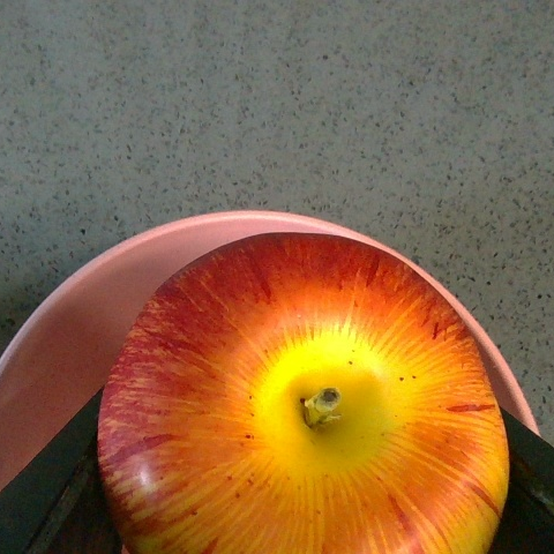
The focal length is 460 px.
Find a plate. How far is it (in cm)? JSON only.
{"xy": [57, 329], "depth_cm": 11.4}
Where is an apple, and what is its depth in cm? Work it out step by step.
Pixel: (300, 404)
Edge pixels: (104, 393), (492, 393)
Size in the image = 492 - 104 = 388 px
Real size ≈ 6.1 cm
Distance from the camera = focal length * real size / size in the image = 460 * 6.1 / 388 = 7.2 cm
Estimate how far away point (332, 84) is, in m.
0.240
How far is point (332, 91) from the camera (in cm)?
23.8
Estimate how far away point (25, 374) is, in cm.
10.9
